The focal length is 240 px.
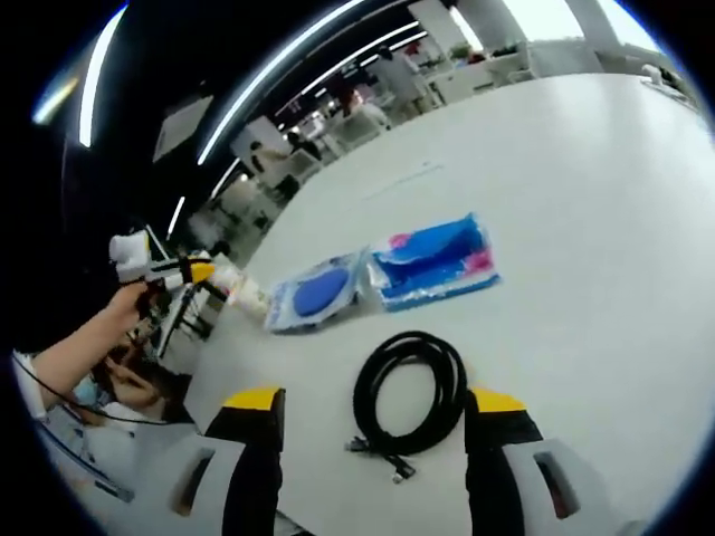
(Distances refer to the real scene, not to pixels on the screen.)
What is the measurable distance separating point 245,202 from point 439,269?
4812mm

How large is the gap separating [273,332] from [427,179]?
0.388 meters

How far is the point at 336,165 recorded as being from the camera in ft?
3.102

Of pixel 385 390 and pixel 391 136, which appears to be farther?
pixel 391 136

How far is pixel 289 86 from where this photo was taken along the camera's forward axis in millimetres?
3205

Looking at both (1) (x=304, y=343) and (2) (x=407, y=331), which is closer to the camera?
(2) (x=407, y=331)

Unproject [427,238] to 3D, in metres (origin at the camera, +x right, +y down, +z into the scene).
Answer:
(0.070, -0.050, 0.279)

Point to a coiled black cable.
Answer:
(409, 392)

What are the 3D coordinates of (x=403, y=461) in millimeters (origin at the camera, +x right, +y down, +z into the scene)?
(25, 135, 135)

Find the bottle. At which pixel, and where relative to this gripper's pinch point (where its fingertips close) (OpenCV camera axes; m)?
(244, 290), offset (-0.245, -0.034, 0.269)

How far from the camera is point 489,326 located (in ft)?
0.583

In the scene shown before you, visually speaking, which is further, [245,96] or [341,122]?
[245,96]

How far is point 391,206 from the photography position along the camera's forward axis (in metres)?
0.407

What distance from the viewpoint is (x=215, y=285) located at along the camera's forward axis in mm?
417

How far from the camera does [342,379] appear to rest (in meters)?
0.233

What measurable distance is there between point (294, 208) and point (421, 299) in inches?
31.50

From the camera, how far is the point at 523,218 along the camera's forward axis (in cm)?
21.9

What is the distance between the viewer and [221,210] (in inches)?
159.03

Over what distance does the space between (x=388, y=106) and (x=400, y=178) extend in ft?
8.781
